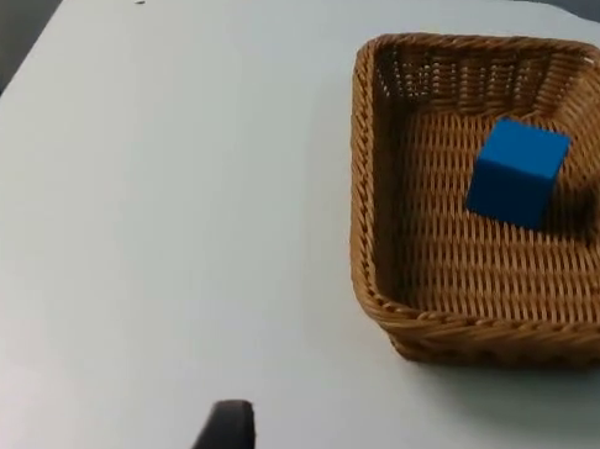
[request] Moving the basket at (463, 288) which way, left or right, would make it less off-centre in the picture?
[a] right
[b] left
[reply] [b]
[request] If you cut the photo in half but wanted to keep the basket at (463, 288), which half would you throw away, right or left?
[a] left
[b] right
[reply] [a]
